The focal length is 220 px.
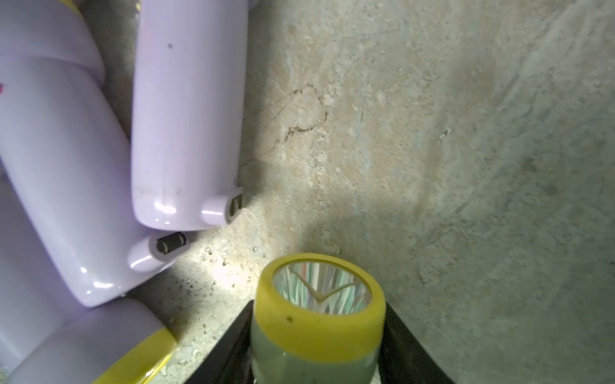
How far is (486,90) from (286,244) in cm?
11.2

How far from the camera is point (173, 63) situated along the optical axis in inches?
3.07

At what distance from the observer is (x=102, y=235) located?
83mm

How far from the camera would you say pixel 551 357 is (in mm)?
97

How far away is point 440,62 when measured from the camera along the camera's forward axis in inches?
3.82

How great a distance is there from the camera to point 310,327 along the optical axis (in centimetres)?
6.2

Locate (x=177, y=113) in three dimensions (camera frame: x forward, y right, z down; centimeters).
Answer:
(7.8, -4.9, -2.6)

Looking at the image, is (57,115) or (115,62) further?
(115,62)

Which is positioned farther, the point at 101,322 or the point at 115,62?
the point at 115,62

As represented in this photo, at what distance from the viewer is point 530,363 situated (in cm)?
9.8

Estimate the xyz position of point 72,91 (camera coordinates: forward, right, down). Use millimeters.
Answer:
(87, -97, -37)

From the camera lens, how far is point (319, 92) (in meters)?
0.102

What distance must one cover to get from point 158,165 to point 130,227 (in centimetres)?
3.0

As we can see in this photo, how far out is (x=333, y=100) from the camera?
10.1 centimetres

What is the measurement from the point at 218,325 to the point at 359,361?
3.12 inches

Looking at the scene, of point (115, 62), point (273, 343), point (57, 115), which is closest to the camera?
point (273, 343)

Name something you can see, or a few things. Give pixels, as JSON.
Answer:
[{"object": "pale green flashlight", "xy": [313, 352]}]

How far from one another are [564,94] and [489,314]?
0.317ft
